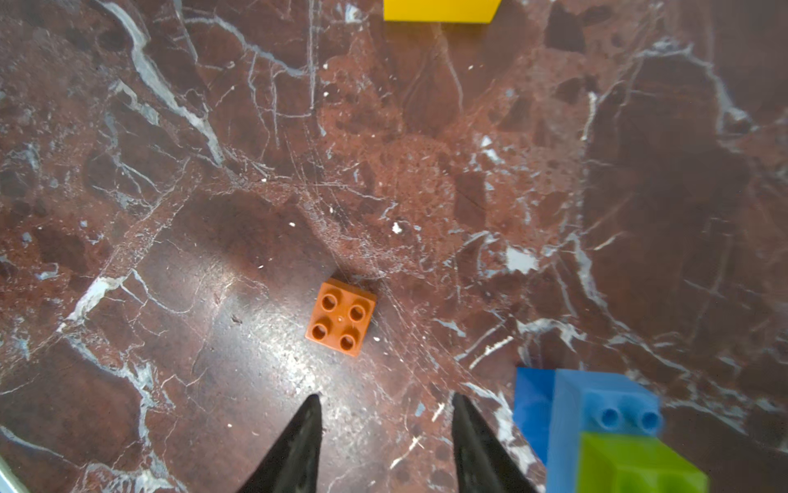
Input: Distance from camera: which is greater, the small orange lego brick located at x=343, y=310 or the small green lego brick located at x=625, y=463?
Output: the small orange lego brick
Input: how wide the small orange lego brick located at x=343, y=310 is?
Output: about 31 mm
Input: How far would I have to move to get from the small green lego brick located at x=625, y=463 to the small orange lego brick located at x=343, y=310 in a straight line?
Output: about 129 mm
